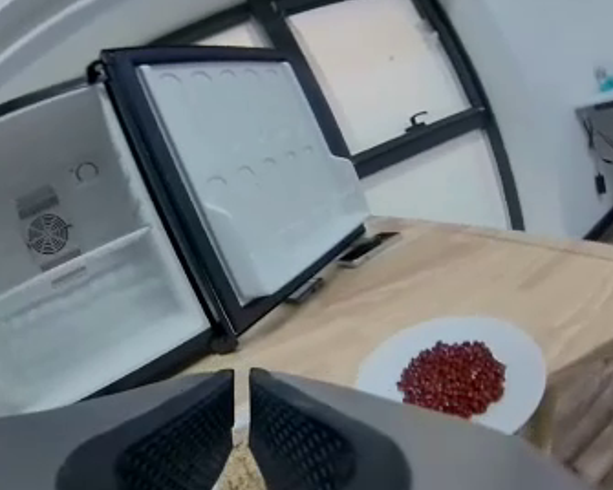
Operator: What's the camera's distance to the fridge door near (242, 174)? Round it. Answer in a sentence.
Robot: The fridge door near (242, 174) sits 42 centimeters from the camera.
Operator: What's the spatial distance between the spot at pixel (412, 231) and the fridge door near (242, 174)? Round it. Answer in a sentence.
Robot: As the crow flies, the spot at pixel (412, 231) to the fridge door near (242, 174) is 39 centimeters.
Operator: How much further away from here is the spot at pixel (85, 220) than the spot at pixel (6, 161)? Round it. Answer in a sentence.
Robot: The camera's distance to the spot at pixel (85, 220) is greater than its distance to the spot at pixel (6, 161) by 15 centimeters.
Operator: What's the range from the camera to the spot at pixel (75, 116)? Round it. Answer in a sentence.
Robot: In camera coordinates, the spot at pixel (75, 116) has a depth of 32 centimeters.
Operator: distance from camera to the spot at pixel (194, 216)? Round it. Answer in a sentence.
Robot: The camera depth at the spot at pixel (194, 216) is 34 centimeters.
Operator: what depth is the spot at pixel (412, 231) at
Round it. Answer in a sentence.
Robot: The spot at pixel (412, 231) has a depth from the camera of 61 centimeters.
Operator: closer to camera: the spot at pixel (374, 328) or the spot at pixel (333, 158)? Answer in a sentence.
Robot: When the spot at pixel (374, 328) and the spot at pixel (333, 158) are compared by distance to the camera, the closer is the spot at pixel (374, 328).
